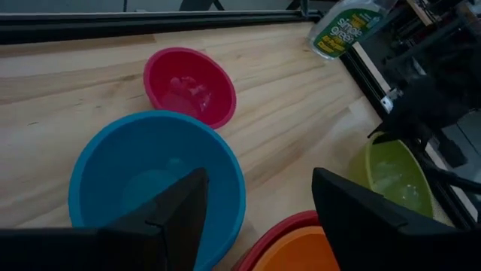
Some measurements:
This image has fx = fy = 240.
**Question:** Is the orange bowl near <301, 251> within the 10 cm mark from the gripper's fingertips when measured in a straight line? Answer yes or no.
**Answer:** No.

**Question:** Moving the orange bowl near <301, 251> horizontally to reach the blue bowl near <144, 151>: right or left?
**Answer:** left

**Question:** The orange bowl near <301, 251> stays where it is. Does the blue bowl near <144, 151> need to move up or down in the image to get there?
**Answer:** down

